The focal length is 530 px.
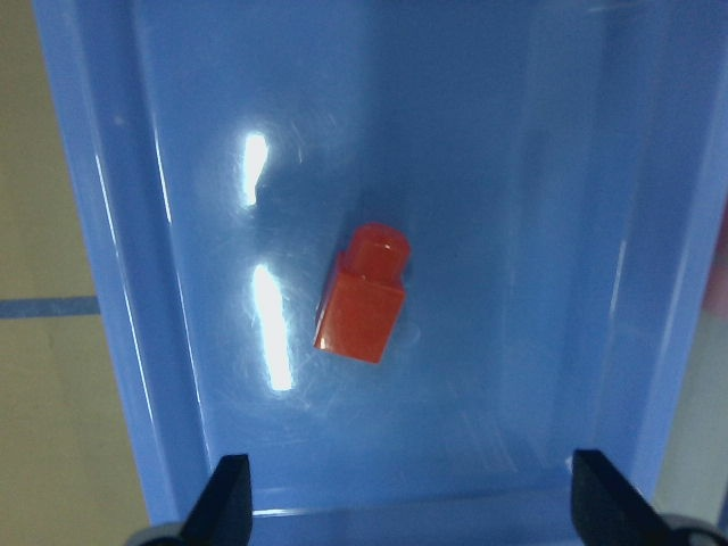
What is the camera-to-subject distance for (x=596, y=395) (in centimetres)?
27.5

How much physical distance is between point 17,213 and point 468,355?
217 millimetres

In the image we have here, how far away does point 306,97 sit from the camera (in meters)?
0.218

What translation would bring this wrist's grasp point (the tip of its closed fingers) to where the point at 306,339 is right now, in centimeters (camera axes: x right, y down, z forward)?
(-4.2, -2.6, 9.8)

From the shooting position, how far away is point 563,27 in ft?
0.702

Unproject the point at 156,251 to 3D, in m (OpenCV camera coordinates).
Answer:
(-0.091, -0.010, 0.228)

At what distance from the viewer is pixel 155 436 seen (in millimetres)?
242

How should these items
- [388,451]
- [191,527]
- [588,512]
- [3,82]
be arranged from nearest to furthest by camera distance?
[191,527], [588,512], [3,82], [388,451]

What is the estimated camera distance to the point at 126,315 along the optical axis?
21.9 centimetres

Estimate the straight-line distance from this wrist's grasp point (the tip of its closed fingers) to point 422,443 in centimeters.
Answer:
13.0

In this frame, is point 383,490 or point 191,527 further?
point 383,490

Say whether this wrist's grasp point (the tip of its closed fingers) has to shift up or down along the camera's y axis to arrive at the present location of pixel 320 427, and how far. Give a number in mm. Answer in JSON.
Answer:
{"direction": "down", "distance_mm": 22}

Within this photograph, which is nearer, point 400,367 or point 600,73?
point 600,73

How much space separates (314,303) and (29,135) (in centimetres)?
13.9

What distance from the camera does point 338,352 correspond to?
225 millimetres

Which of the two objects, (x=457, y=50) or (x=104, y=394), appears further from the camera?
(x=104, y=394)

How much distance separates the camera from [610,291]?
0.838 ft

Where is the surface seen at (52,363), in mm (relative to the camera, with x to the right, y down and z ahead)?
(-151, 43, 254)

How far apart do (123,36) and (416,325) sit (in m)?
0.175

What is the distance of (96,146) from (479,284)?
6.80 inches

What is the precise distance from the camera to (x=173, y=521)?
0.261m

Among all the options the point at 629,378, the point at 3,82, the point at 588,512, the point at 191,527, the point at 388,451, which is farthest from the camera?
the point at 388,451

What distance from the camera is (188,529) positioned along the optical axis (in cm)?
11.1

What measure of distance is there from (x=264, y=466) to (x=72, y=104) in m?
0.197

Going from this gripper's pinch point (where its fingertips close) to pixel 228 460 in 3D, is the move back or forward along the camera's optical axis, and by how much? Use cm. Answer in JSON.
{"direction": "back", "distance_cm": 1.9}

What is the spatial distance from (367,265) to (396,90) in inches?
2.90

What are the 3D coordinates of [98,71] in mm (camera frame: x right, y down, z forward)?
(-97, -74, 191)
